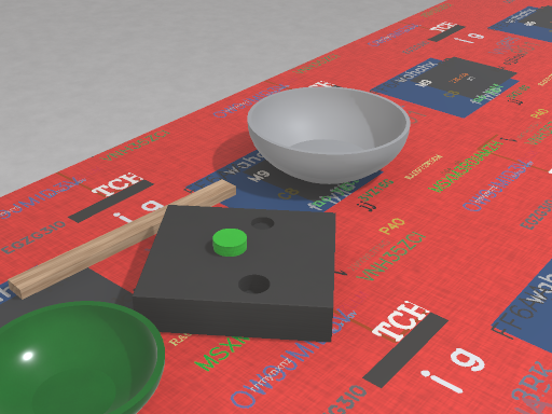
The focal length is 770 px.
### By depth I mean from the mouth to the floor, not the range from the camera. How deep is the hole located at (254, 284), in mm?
11 mm

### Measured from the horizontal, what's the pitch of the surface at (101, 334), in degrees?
43°

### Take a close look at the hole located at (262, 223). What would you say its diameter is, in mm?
16 mm

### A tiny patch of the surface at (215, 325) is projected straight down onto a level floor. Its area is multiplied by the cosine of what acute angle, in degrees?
90°

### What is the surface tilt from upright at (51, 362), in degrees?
61°

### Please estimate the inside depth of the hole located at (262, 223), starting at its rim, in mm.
5 mm

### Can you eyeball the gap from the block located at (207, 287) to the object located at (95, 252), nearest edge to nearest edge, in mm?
9 mm

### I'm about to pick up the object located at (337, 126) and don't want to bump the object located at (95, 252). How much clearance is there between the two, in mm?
33 mm

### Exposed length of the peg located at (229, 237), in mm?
7 mm

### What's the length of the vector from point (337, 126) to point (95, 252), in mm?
261 mm

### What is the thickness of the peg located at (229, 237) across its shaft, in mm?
22 mm

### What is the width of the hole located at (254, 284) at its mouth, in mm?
19 mm

